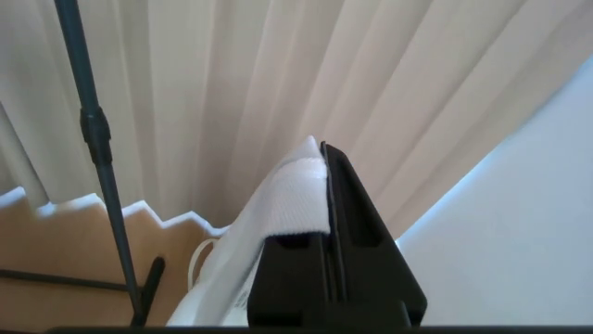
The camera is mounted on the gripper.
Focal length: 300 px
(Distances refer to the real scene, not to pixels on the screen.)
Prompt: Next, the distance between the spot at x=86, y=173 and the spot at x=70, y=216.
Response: 19.2cm.

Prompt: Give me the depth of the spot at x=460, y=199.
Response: 105.1cm.

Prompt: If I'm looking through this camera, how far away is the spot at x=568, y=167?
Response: 73.9cm.

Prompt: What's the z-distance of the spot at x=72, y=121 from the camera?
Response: 91.8cm.

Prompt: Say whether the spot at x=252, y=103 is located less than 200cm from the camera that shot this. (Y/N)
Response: Y.

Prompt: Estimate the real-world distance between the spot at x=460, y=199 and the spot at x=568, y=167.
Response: 34.6cm.

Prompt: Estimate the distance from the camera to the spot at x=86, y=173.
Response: 109.8cm.

